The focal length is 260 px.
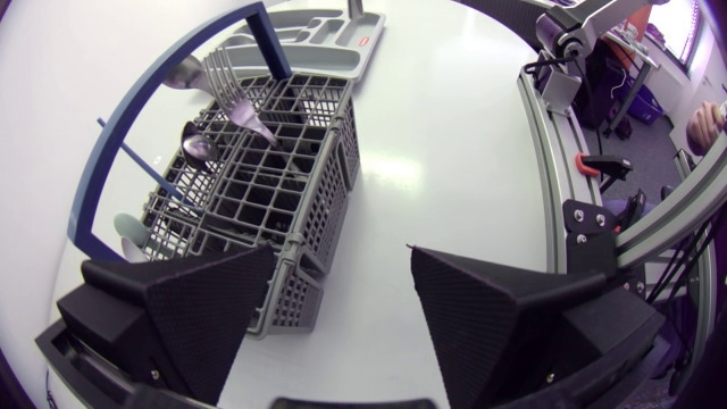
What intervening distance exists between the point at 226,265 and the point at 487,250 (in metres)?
0.257

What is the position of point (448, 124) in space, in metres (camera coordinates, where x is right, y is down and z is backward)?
(0.134, -0.086, -0.339)

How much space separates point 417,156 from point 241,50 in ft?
1.358

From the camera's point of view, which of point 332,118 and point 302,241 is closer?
point 302,241

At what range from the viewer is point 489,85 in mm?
380

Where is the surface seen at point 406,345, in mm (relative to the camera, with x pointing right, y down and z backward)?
(50, 151, -205)

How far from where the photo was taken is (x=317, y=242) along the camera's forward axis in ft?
0.633

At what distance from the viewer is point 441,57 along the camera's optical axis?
433mm

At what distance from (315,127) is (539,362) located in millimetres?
193

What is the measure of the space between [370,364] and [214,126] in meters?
0.269

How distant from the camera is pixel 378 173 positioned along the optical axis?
30.9 cm

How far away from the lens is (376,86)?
0.395 meters

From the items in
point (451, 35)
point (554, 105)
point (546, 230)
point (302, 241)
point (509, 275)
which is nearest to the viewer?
point (509, 275)

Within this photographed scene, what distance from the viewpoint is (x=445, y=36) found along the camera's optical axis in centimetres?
48.0

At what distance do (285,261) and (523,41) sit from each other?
71.3 cm

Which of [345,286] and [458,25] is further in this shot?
[458,25]

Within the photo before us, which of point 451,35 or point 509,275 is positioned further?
point 451,35

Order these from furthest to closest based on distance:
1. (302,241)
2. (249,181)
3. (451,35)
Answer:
(451,35) > (249,181) > (302,241)

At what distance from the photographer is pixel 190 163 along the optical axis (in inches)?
6.43

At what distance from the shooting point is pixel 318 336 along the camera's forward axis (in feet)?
0.713

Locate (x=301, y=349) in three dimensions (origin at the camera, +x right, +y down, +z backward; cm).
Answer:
(-5.0, 16.0, -21.1)

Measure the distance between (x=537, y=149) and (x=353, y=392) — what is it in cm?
37.2

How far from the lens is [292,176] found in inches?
6.81
